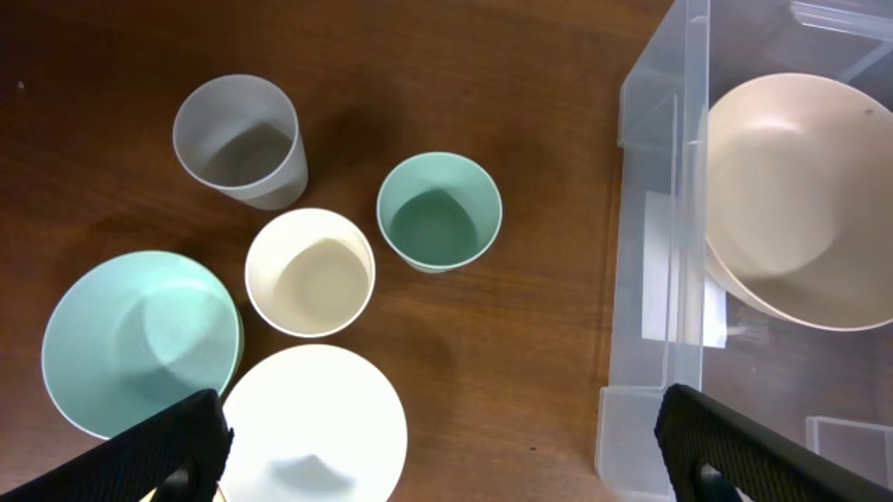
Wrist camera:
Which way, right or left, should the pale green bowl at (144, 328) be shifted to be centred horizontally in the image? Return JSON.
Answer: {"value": "right"}
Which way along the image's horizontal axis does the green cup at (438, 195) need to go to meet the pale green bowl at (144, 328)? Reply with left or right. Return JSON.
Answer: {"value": "left"}
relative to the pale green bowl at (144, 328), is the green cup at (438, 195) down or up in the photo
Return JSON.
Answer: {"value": "up"}
